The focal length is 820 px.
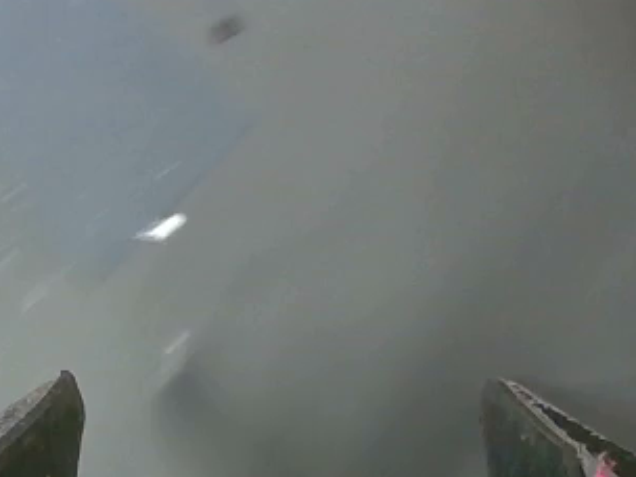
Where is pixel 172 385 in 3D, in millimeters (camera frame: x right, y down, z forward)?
(-31, 32, 174)

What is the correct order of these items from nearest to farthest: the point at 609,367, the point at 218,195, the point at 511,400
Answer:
the point at 511,400
the point at 609,367
the point at 218,195

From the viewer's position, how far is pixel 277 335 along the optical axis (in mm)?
171

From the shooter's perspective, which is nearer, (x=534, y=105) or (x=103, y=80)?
(x=534, y=105)

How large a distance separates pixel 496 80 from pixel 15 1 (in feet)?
0.375

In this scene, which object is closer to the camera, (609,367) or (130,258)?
(609,367)

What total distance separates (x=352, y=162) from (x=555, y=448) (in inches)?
3.23

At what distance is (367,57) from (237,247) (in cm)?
4.9

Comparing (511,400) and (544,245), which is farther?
(544,245)

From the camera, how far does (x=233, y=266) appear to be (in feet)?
0.574

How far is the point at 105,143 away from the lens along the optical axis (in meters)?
0.185

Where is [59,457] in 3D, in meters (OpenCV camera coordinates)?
(-0.043, 0.036, 0.131)

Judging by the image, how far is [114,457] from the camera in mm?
174

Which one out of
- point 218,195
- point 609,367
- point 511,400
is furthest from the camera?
point 218,195

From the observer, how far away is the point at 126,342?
177 mm

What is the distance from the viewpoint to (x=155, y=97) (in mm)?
185

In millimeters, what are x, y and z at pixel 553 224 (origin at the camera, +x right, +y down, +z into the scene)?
(46, -3, 163)

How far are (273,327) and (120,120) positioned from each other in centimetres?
5.9

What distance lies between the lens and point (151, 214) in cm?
18.1

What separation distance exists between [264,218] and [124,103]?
4.3 cm

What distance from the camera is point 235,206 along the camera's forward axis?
6.96 inches

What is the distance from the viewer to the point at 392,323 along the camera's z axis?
0.546 ft

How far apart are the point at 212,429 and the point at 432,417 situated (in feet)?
0.151
